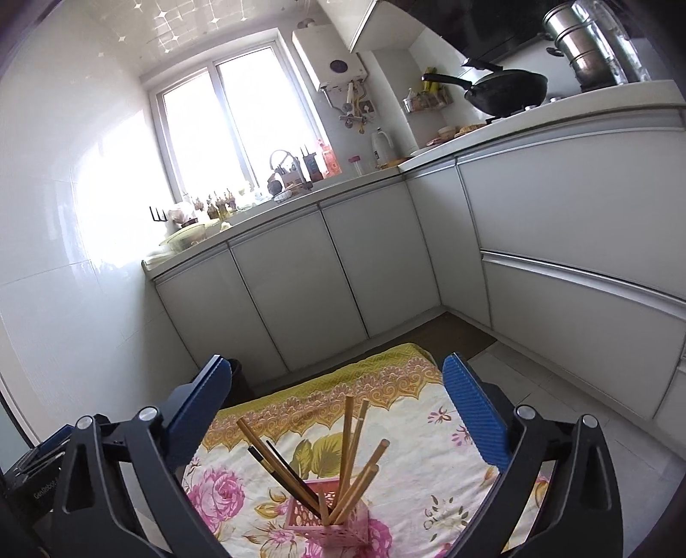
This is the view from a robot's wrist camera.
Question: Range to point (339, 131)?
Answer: about 1507 mm

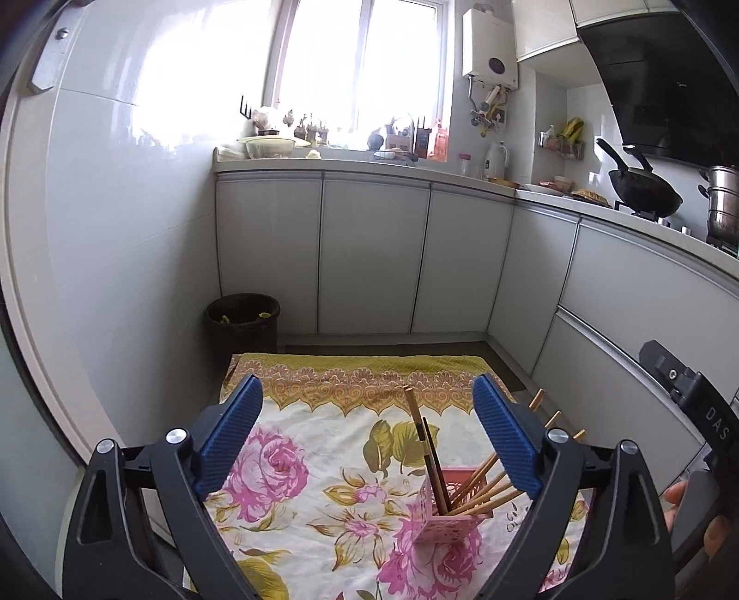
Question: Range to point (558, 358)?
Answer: about 845 mm

